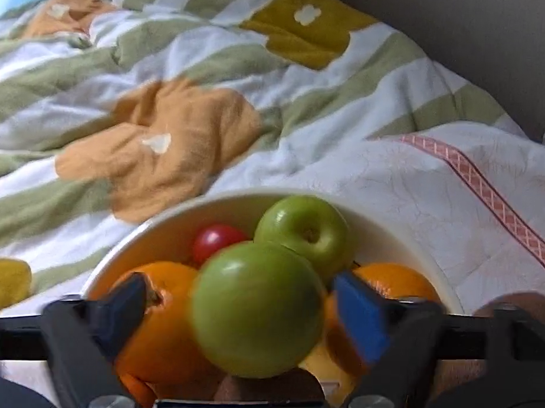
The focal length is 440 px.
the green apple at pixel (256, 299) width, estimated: 0.051 m.
